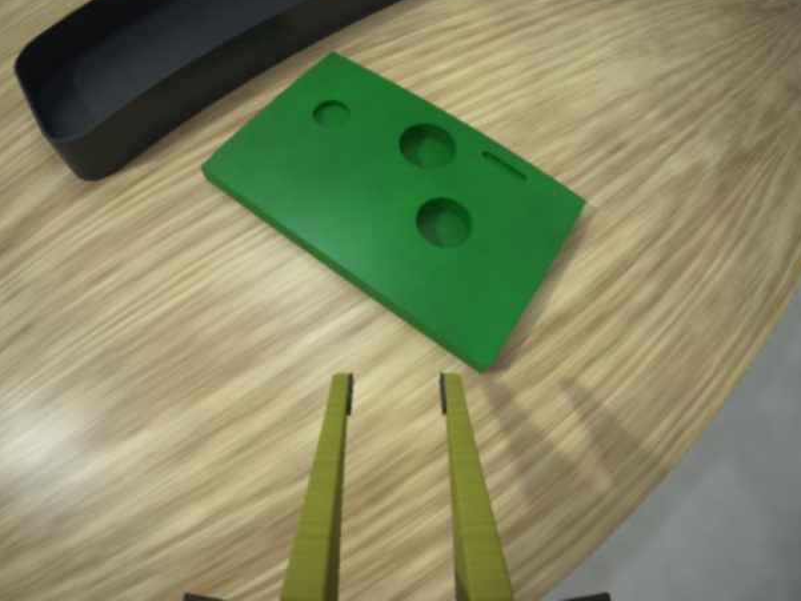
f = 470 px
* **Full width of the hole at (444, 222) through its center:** 0.030 m
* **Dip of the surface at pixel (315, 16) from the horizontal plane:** 90 degrees
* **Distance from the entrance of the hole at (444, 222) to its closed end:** 0.013 m
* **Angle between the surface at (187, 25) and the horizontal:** 0 degrees
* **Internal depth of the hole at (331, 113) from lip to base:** 0.005 m
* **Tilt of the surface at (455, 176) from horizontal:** 0 degrees
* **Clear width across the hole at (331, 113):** 0.022 m
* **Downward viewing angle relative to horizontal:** 70 degrees
